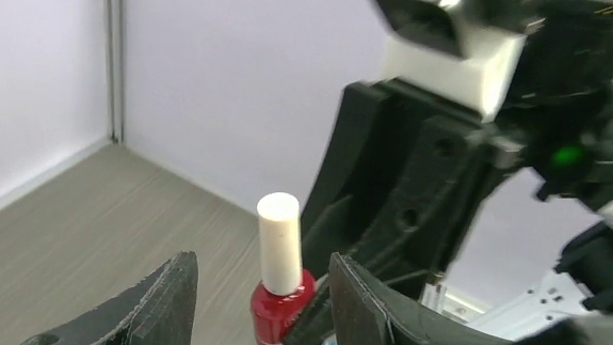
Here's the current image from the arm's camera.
Prompt: Exceeds 2.7 centimetres in width: the white cap at 277,208?
Response: no

